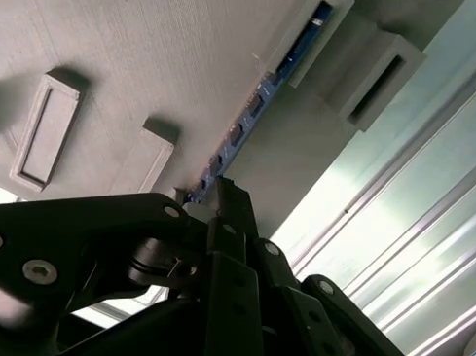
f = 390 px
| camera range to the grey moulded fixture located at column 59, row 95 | 6.7 inches |
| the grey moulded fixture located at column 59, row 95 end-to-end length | 2.3 inches |
